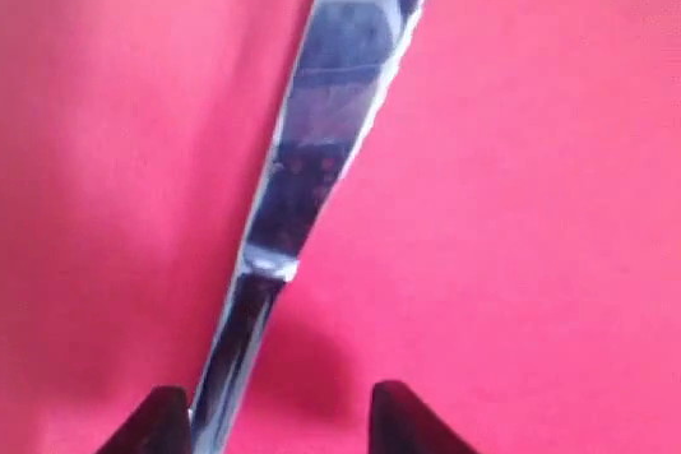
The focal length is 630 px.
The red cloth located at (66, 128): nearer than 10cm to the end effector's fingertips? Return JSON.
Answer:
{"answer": true}
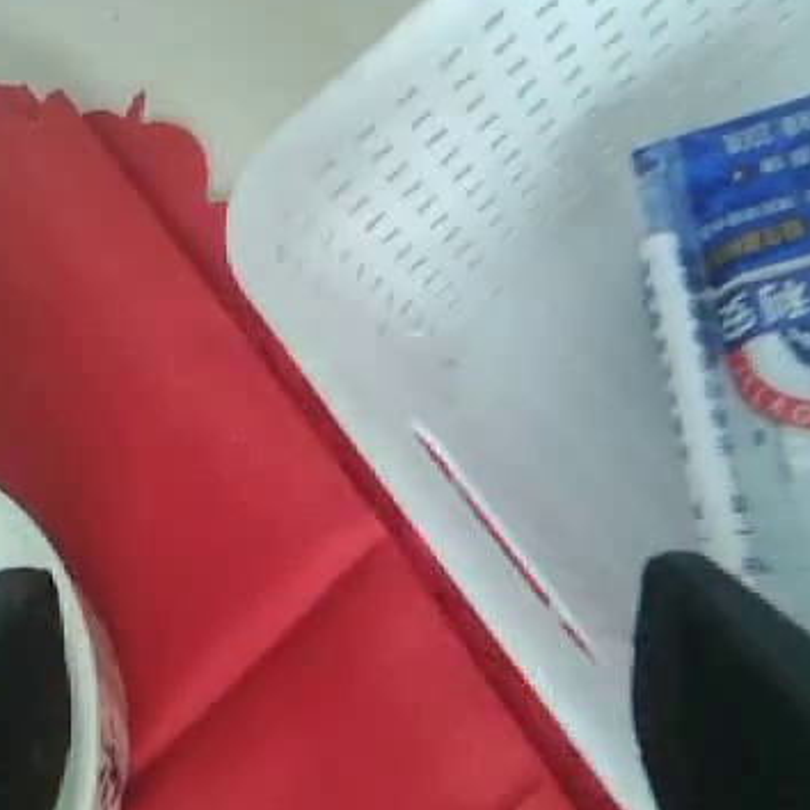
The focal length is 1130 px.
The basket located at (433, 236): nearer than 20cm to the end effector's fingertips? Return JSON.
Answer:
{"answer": true}
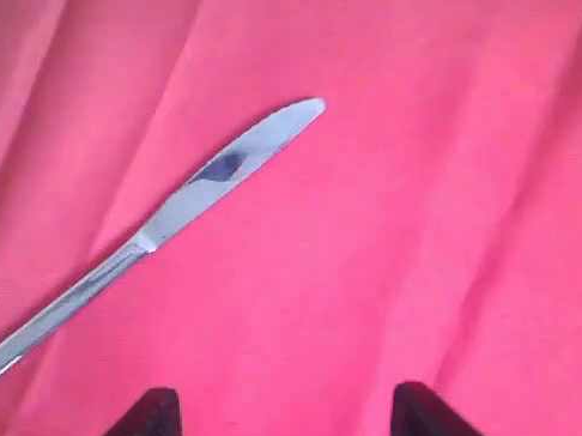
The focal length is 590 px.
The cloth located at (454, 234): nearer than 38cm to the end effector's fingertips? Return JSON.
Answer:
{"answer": true}
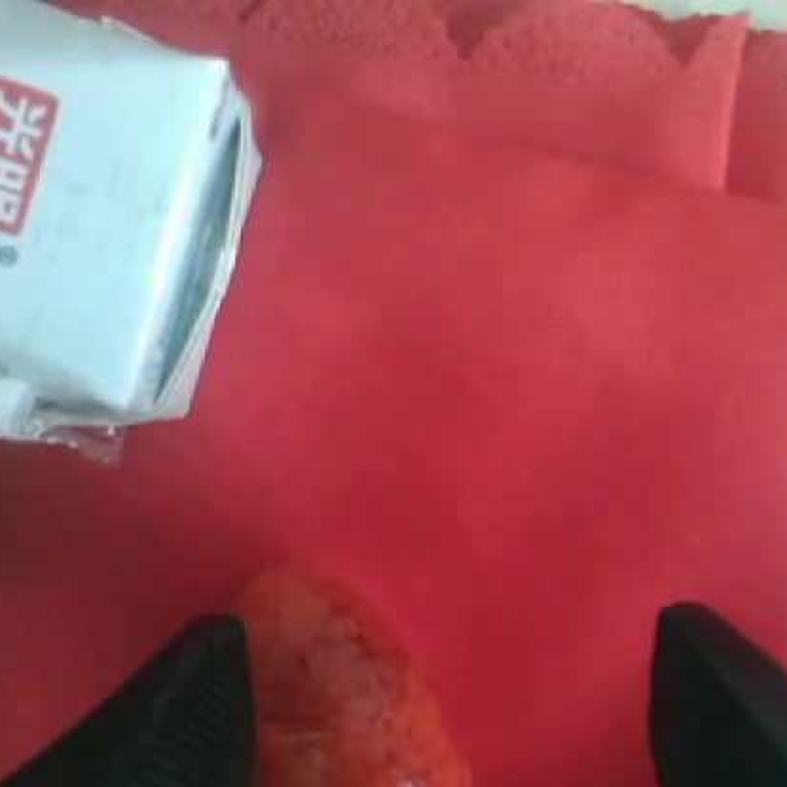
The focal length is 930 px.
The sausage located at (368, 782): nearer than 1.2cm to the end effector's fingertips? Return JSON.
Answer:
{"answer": false}
